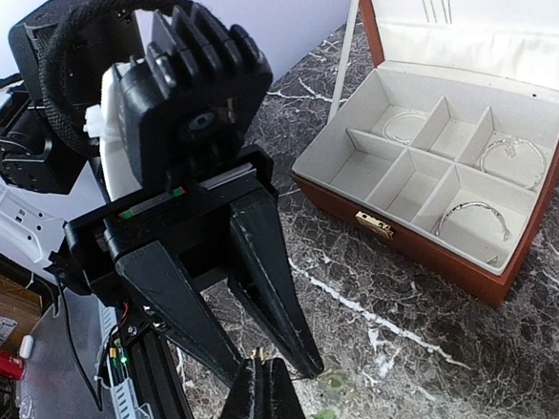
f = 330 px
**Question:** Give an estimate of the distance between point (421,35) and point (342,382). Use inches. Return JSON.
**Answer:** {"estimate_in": 13.6}

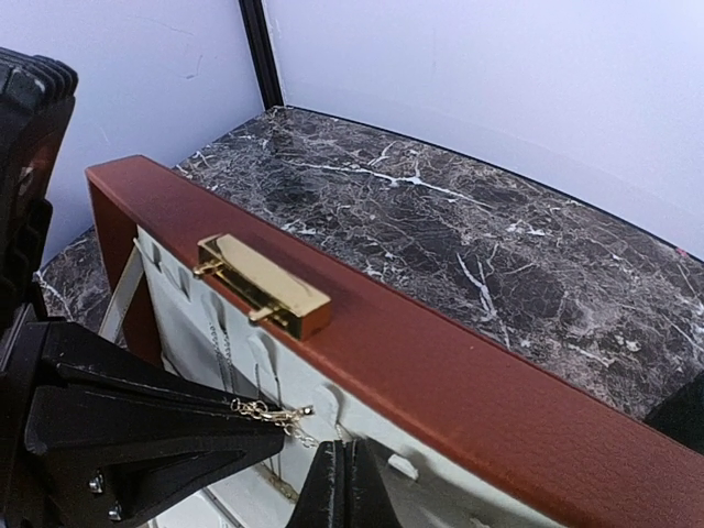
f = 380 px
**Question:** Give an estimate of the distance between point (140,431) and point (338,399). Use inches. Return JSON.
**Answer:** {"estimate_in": 2.0}

